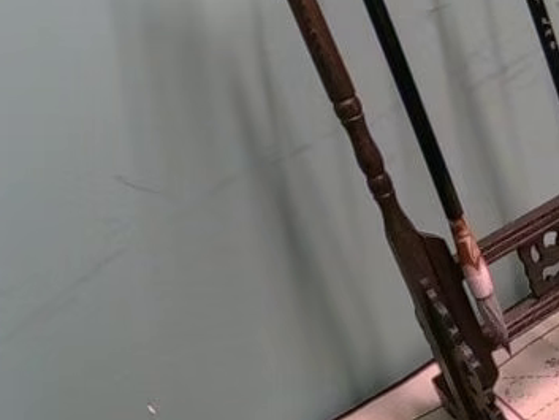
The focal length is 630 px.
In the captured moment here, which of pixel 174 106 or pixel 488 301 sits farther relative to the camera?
pixel 174 106

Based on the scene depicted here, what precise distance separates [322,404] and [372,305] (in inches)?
2.82

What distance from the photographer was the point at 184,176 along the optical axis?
376 mm

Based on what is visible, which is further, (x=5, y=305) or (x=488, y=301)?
(x=5, y=305)

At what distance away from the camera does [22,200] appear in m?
0.361

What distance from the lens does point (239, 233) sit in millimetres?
390

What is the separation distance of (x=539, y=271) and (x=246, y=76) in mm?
198

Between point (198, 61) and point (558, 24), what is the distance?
247mm

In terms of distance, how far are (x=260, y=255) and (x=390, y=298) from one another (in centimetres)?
9.4

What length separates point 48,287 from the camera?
374 millimetres

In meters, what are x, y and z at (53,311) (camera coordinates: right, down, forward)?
(-0.125, 0.055, 0.377)

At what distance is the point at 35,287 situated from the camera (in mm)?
372

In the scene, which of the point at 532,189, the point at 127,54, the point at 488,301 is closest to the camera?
the point at 488,301

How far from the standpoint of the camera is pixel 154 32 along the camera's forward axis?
0.354 m

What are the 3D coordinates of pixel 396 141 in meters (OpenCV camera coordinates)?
(0.076, -0.044, 0.397)

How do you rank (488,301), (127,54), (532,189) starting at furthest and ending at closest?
1. (532,189)
2. (127,54)
3. (488,301)

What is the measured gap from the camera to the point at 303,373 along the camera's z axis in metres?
0.417

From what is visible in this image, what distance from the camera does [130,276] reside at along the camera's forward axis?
38.2cm

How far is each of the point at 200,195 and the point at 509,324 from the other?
188 millimetres

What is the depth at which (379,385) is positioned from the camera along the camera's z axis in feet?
1.398

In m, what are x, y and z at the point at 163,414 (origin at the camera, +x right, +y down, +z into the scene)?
(-0.067, 0.121, 0.403)

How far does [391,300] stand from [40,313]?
211 millimetres
